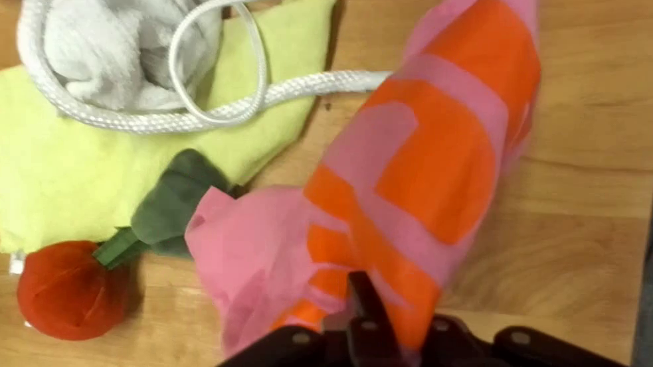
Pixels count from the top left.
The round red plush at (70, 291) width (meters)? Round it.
I'd say 0.10m.
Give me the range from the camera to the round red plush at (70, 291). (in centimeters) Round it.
Estimated at 36cm.
